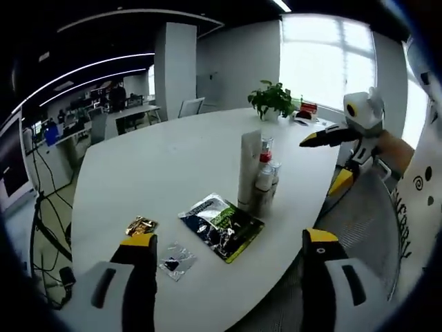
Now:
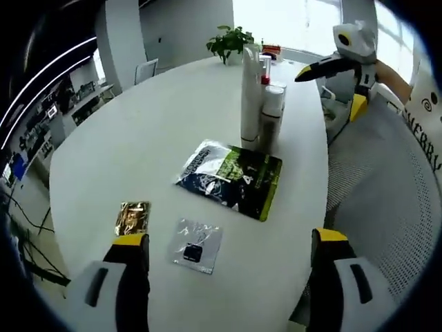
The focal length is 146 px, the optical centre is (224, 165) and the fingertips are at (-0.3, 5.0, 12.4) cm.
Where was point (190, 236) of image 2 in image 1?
[174, 253]
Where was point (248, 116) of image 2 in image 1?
[243, 187]
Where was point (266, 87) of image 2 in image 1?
[263, 166]
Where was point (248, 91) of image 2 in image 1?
[244, 170]
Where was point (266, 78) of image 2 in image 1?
[268, 156]
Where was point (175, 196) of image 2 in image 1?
[177, 226]
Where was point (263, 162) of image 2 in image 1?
[249, 222]
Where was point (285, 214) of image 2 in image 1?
[247, 264]
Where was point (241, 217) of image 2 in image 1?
[213, 255]
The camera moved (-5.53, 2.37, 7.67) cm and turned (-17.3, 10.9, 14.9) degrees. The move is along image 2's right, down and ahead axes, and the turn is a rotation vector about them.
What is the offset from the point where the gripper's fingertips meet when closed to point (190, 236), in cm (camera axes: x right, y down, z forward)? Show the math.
In image 1: (174, 253)
Lens distortion: large, but it has little effect on this depth
Without the rotation = (174, 253) rotated by (17.3, -10.9, -14.9) degrees = (168, 217)
Shift in x = 168 - 190 = -22 px
Pixels from centre = 168 - 224 = -56 px
Depth = (focal length × move right - pixels from centre × move ahead) / shift = (146 × (-5.53) - (-56) × 7.67) / (-22) = (-807.38 - (-429.52)) / (-22) = -377.86 / (-22) = 17.2 cm
Right of the camera ≈ -4.5 cm
Down from the camera ≈ 9.3 cm
From the fingertips = (right, down, depth) - fingertips = (-4.5, 9.3, 17.2) - (-0.3, 5.0, 12.4) = (-4.2, 4.3, 4.8) cm
Would closing now pinch that exact spot? no
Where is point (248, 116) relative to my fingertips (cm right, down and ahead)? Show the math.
In image 1: (243, 187)
Lens distortion: small
Without the rotation = (243, 187) rotated by (17.3, -10.9, -14.9) degrees = (214, 141)
Shift in x = 214 - 248 = -34 px
Pixels from centre = 214 - 224 = -10 px
Depth = (focal length × move right - pixels from centre × move ahead) / shift = (146 × (-5.53) - (-10) × 7.67) / (-34) = (-807.38 - (-76.7)) / (-34) = -730.68 / (-34) = 21.5 cm
Right of the camera ≈ 3.8 cm
Down from the camera ≈ -7.6 cm
From the fingertips = (right, down, depth) - fingertips = (3.8, -7.6, 21.5) - (-0.3, 5.0, 12.4) = (4.1, -12.6, 9.1) cm
Would closing now pinch that exact spot? no
